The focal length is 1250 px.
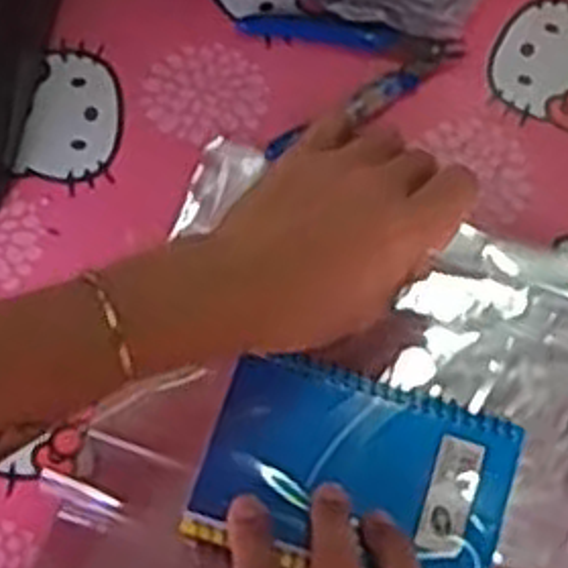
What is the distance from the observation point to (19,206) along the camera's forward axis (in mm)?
665

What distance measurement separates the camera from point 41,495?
0.608 meters

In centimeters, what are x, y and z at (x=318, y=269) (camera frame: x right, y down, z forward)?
(1.5, -0.6, 52.5)

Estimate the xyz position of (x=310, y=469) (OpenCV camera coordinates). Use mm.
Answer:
(12, 82, 557)

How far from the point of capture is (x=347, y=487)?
1.820ft

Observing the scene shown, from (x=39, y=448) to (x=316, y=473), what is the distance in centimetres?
14.7

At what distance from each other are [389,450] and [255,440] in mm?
60

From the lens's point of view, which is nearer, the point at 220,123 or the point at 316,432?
the point at 316,432

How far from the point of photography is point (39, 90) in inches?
27.15

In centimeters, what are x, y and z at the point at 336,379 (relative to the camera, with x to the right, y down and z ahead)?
(2.4, 4.3, 56.7)

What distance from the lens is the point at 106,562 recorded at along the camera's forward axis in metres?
0.598

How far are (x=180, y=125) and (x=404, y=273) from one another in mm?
196

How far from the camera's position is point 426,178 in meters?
0.561

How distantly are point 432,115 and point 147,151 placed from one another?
15.8 cm

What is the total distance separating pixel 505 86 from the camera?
2.267 ft

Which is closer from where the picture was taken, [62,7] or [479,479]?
[479,479]

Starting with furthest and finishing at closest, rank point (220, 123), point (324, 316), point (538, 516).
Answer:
point (220, 123)
point (538, 516)
point (324, 316)

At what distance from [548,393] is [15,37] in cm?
33.1

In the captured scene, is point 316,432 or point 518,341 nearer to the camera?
point 316,432

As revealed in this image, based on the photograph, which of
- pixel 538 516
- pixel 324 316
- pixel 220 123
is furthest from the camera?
pixel 220 123

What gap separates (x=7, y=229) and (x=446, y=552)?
0.938 ft

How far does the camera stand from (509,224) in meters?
0.664

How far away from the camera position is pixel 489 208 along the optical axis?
667mm
